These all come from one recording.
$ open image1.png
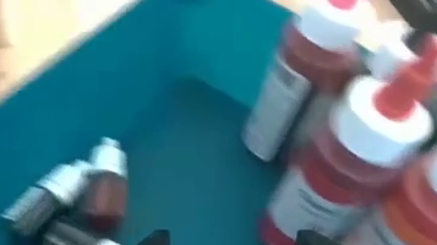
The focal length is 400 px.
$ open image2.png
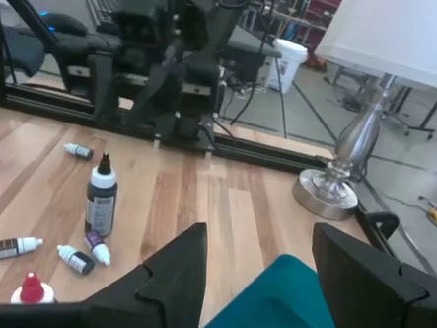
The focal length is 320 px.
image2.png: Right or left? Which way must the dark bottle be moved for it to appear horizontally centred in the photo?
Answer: right
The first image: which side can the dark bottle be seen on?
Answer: left
